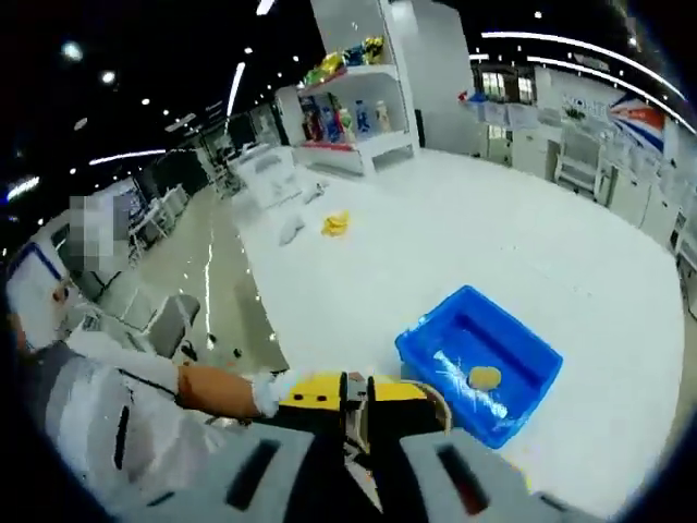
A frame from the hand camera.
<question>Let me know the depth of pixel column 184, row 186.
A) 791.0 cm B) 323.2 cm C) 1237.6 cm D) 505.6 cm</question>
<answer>D) 505.6 cm</answer>
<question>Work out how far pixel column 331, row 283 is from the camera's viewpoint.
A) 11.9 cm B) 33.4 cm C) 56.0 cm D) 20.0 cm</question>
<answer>C) 56.0 cm</answer>
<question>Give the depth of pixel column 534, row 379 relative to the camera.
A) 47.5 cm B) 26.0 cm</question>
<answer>B) 26.0 cm</answer>
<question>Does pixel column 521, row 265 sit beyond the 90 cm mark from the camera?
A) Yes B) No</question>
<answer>B) No</answer>
